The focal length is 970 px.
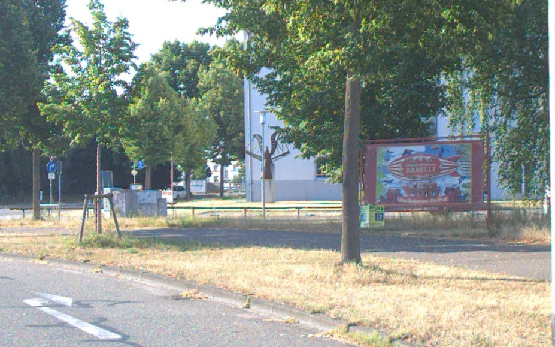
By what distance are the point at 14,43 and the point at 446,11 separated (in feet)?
64.3

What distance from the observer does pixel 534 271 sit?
16.1m

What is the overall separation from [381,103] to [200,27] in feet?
38.2

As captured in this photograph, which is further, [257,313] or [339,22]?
[339,22]

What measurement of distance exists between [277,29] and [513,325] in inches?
301

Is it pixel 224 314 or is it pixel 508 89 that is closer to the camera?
pixel 224 314

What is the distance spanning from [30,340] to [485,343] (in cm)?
461

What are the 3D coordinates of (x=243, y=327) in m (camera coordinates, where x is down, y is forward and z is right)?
(1.63, 10.70, -0.38)

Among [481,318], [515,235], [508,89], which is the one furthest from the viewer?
[508,89]

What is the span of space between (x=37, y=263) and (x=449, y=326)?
1264cm

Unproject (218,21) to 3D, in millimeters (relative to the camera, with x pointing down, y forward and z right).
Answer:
(-2516, 16753, -1015)

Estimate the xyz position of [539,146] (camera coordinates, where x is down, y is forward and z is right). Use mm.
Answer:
(-798, 29940, 8074)

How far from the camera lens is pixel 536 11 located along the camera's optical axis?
27.6m

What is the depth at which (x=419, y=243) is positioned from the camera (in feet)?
73.7

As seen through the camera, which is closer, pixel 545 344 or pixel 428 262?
pixel 545 344

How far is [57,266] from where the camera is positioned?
19.8 metres

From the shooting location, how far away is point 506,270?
16303 mm

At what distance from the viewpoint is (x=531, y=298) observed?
12.4 meters

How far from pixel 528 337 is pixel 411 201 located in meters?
17.8

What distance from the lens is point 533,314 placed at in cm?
1065

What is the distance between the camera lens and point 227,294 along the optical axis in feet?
43.7

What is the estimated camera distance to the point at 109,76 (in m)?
22.8

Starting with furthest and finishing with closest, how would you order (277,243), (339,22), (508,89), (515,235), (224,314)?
(508,89), (277,243), (515,235), (339,22), (224,314)
